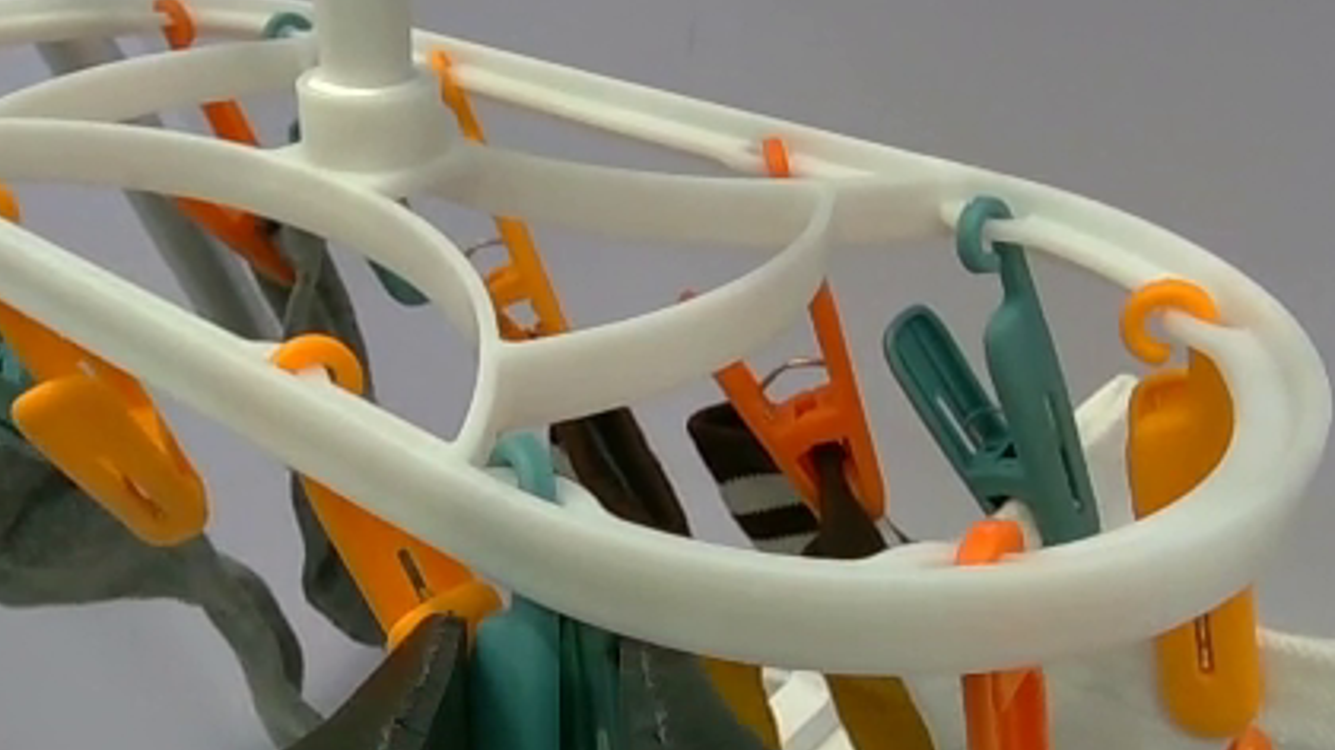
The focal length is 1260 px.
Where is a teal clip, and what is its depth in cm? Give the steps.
Pixel: (1018, 452)
Opposite edges: (914, 405), (1057, 359)
Apparent size = √((1057 − 914)² + (405 − 359)²) = 150 px
Real size ≈ 2.5 cm
Depth = focal length × real size / apparent size = 1260 × 2.5 / 150 = 21.0 cm
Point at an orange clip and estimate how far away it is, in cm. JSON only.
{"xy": [1180, 408], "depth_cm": 17.7}
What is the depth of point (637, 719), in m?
0.115
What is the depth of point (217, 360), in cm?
14.8
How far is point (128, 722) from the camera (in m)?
0.697
